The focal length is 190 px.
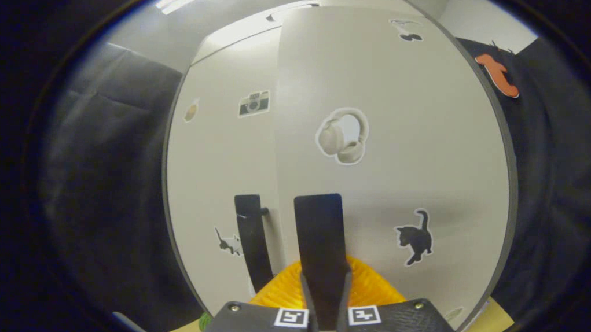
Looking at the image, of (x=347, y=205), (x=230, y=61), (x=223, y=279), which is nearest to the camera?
(x=347, y=205)

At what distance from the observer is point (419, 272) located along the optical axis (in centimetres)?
11.1

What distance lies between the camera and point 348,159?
0.481 feet

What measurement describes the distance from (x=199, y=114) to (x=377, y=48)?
0.801ft

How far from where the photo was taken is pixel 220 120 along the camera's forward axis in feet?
0.70

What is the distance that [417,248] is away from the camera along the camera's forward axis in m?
0.12

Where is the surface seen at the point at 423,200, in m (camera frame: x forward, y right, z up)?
(0.121, 0.102, -0.030)

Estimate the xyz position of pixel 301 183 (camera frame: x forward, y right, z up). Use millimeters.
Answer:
(157, 5, -17)

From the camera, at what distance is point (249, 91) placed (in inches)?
8.04

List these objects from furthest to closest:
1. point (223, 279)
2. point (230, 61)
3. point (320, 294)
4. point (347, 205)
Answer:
point (230, 61) > point (223, 279) > point (347, 205) > point (320, 294)

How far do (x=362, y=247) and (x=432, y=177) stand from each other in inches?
3.50

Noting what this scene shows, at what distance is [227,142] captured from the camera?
20.3cm

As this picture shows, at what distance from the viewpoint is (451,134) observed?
117mm

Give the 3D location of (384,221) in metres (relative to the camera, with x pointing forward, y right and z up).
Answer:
(0.130, 0.070, -0.050)

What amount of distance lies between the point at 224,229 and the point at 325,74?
0.712 ft

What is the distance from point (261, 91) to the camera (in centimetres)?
19.5

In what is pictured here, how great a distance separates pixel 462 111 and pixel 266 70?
0.720 ft

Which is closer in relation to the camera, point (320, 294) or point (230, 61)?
point (320, 294)

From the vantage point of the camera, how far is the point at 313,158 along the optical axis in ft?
0.52

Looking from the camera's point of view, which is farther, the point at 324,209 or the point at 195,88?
the point at 195,88

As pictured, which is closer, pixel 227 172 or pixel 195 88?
pixel 227 172

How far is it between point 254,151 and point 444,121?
0.604 feet

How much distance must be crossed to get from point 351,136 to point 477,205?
0.14 meters
